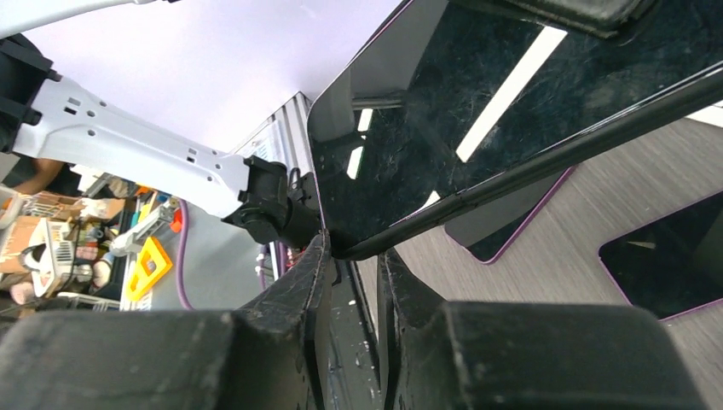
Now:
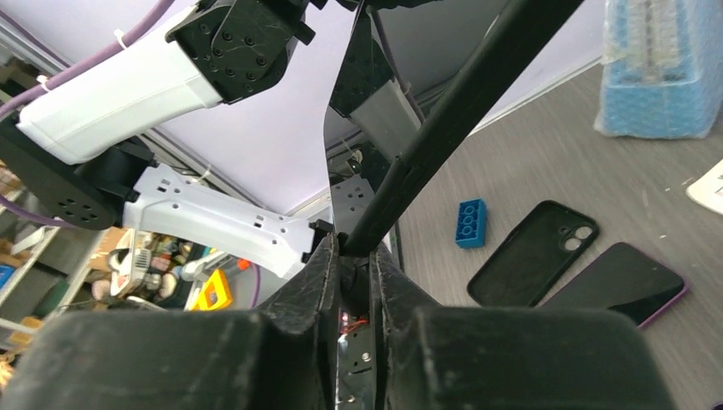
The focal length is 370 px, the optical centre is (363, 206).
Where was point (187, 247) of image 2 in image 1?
[114, 230]
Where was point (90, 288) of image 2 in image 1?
[8, 294]
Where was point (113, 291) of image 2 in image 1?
[38, 292]
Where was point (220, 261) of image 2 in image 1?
[151, 228]
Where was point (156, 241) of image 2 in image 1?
[76, 230]
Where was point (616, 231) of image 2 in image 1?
hidden
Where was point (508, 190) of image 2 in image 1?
hidden
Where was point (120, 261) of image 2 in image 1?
[37, 259]
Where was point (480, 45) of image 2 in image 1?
moved
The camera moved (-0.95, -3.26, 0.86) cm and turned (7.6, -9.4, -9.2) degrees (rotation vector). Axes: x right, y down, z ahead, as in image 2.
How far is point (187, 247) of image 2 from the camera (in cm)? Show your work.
In image 1: (114, 230)
Lens distortion: small
Without the rotation = (114, 230) rotated by (-7.6, 9.4, 9.2) degrees = (188, 243)
Parallax in y = 243 - 247 = -4 px, too small to triangulate
Depth ≈ 281.0 cm
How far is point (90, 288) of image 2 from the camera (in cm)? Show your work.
In image 1: (8, 294)
Lens distortion: small
Without the rotation = (8, 294) rotated by (-7.6, 9.4, 9.2) degrees = (90, 284)
Parallax in y = 284 - 288 = -4 px, too small to triangulate
Depth ≈ 281.4 cm
